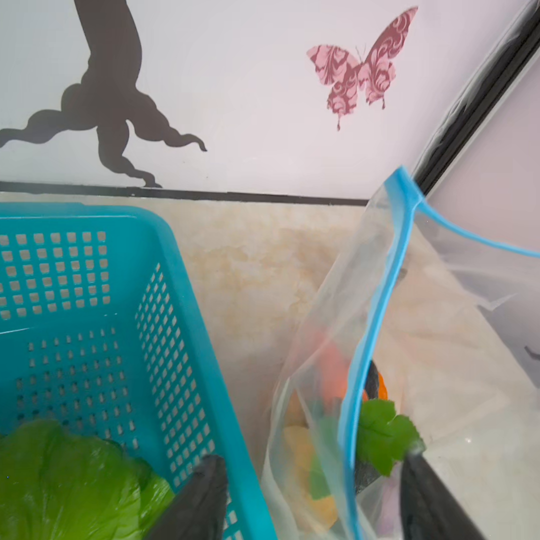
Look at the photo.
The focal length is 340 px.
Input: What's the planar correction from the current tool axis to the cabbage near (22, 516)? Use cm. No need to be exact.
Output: 14 centimeters to the left / 8 centimeters down
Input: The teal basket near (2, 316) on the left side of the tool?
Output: yes
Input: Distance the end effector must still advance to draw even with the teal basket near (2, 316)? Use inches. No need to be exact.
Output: 7 inches
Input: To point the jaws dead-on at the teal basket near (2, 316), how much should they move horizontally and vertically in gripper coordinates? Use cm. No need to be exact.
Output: 26 centimeters to the left / 6 centimeters down
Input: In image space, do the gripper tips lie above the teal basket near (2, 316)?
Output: no
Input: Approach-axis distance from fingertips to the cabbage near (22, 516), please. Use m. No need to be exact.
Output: 0.04 meters
